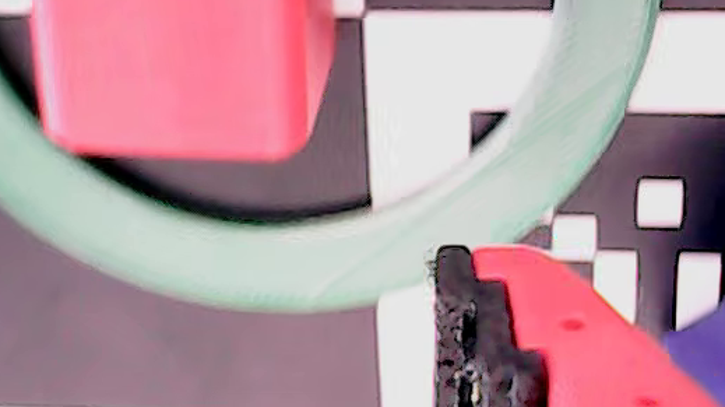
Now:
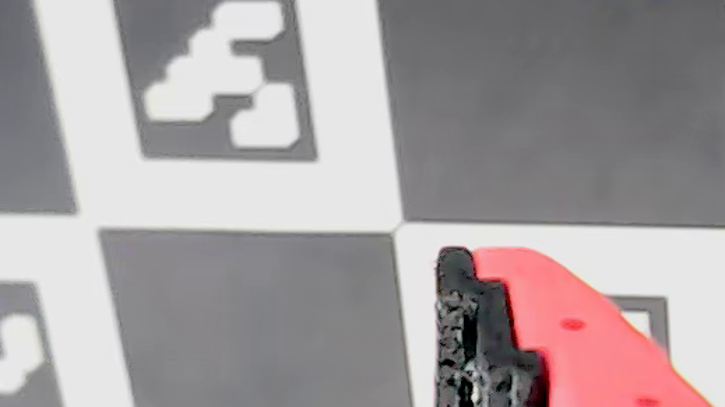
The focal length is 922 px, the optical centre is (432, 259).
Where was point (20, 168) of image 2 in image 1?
out of view
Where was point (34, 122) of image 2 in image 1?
out of view
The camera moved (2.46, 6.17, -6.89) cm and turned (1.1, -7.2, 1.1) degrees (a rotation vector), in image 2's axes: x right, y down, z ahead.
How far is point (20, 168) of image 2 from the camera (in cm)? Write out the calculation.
Match in image 1: out of view, so can't triangulate
Estimated depth ≈ 23.2 cm
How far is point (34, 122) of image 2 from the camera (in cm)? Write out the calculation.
Match in image 1: out of view, so can't triangulate
Estimated depth ≈ 22.6 cm
